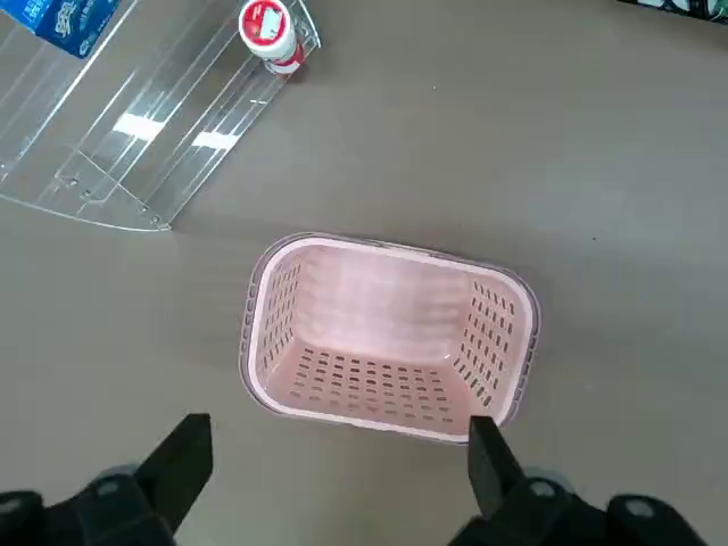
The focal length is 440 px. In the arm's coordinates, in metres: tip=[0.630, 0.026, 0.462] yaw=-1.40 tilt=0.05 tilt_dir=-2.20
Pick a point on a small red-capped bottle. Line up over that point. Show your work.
Small red-capped bottle: pixel (266, 26)
Spot straight below the gripper: (352, 261)
Error right in the image ≈ -0.084 m
Error up in the image ≈ 0.257 m
Image right, in the arm's axes = (cos(yaw), sin(yaw)) = (cos(-1.40), sin(-1.40)) = (0.170, -0.985)
Image up, in the arm's axes = (-sin(yaw), cos(yaw)) = (0.985, 0.170)
Move = error right × image right + error up × image up = -0.084 × (0.170, -0.985) + 0.257 × (0.985, 0.170) = (0.239, 0.126) m
New position = tip + move = (0.630, 0.026) + (0.239, 0.126) = (0.869, 0.152) m
Length of the move = √(0.239² + 0.126²) = 0.270 m
Lined up already (within 0.02 m)? 0.270 ≥ 0.02, so no
